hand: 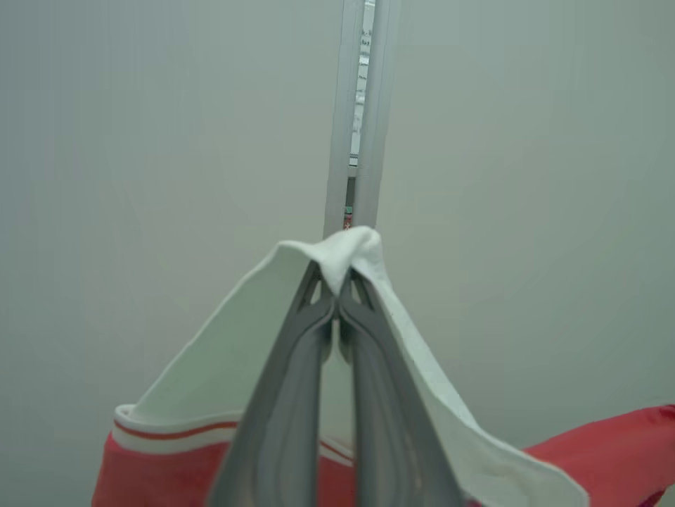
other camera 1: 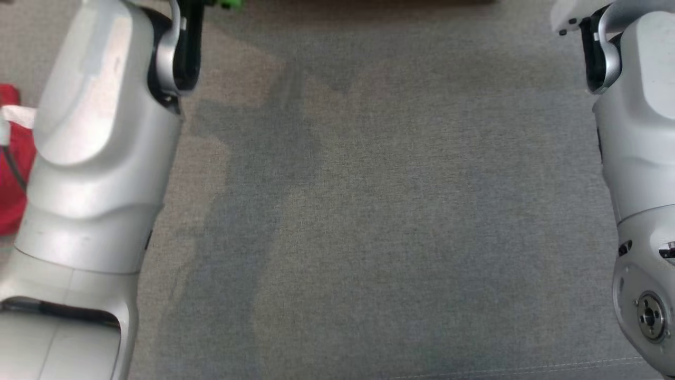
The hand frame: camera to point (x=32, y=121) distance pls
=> Approximately 38.7 centimetres
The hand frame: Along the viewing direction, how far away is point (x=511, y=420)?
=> Approximately 69.4 centimetres
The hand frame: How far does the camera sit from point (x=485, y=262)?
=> Approximately 61.2 centimetres
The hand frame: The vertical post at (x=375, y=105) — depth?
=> Approximately 51.2 centimetres
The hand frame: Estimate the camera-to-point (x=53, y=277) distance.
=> Approximately 42.1 centimetres
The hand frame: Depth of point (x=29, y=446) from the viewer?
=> Approximately 44.6 centimetres
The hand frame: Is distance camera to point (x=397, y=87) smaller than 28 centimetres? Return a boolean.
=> False
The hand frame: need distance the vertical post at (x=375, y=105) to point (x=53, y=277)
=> Approximately 50.2 centimetres
